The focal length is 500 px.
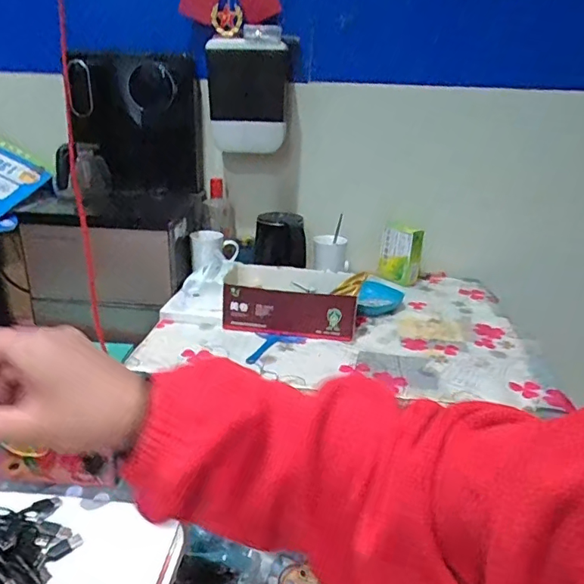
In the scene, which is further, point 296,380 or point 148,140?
point 148,140

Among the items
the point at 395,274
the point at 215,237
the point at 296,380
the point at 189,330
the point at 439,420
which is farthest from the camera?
the point at 395,274

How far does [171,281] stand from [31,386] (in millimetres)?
765

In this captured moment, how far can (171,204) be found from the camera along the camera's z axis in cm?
121.7

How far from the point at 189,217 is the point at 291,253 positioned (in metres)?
0.300

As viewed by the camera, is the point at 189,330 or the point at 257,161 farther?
the point at 257,161

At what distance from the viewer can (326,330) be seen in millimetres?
945

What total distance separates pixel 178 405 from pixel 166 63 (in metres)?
0.924

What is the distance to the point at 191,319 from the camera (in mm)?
992

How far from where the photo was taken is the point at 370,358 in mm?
873

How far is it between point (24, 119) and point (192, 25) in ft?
1.538

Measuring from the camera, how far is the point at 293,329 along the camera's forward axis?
0.949 metres

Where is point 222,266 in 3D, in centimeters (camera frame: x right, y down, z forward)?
(-14.4, -5.3, 104.8)

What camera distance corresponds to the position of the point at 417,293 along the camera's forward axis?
1183mm

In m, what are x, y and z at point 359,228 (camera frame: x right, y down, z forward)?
(0.213, -0.199, 1.583)

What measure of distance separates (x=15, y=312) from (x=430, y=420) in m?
0.997

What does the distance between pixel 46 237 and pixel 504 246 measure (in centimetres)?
130.9

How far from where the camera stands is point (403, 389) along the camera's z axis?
0.798 meters

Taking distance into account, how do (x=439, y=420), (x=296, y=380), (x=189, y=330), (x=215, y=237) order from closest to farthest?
(x=439, y=420)
(x=296, y=380)
(x=189, y=330)
(x=215, y=237)

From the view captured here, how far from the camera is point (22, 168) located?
3.837 feet

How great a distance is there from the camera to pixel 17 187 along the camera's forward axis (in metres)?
1.144

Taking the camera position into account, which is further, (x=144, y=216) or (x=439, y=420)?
(x=144, y=216)

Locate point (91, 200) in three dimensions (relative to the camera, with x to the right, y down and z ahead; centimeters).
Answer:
(-45.8, -21.0, 114.8)
